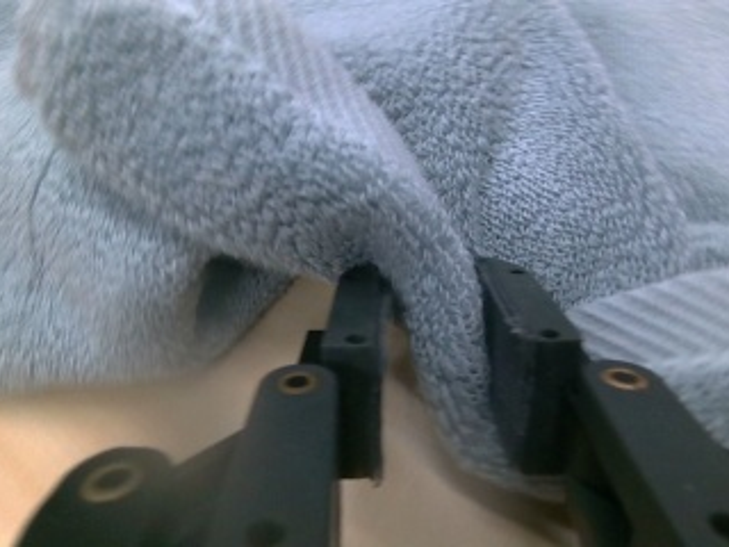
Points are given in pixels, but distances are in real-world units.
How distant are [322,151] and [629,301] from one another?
7.4 cm

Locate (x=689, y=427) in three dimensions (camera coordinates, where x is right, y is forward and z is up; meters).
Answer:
(0.040, 0.059, -0.019)

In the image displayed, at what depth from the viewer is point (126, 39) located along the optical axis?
9.0cm

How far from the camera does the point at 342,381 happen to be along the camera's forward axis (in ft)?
0.25

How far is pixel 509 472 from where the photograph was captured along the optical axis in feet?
0.30

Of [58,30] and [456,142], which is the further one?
[456,142]

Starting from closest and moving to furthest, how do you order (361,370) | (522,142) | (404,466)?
(361,370), (404,466), (522,142)

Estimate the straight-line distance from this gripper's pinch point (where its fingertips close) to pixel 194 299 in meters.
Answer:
0.06

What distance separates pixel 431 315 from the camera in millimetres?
95

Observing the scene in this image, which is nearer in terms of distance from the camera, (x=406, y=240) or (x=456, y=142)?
(x=406, y=240)

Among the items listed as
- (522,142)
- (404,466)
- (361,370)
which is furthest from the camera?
(522,142)

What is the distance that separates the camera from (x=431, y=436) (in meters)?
0.11

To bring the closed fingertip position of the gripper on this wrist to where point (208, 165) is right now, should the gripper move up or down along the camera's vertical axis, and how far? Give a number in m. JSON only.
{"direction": "up", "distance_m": 0.027}

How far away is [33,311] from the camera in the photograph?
0.402 feet

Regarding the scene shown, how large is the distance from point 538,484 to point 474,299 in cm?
3.6

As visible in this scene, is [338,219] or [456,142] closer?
[338,219]

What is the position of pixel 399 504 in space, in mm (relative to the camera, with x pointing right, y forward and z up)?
(7, 96, -45)

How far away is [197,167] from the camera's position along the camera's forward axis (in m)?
0.10

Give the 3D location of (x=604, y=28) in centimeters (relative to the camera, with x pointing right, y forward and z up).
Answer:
(8.7, 17.5, 8.9)

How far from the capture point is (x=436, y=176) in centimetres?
13.0

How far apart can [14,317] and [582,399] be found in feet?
0.42

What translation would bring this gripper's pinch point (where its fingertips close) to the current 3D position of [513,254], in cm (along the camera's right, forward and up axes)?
(2.5, 1.7, 1.2)

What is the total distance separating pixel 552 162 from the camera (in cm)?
13.2

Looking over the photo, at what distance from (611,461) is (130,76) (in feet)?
0.33

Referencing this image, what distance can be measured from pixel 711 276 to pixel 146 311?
0.413 ft

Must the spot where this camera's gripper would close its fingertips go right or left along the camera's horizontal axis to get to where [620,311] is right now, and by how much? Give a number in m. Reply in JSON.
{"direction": "right", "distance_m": 0.042}
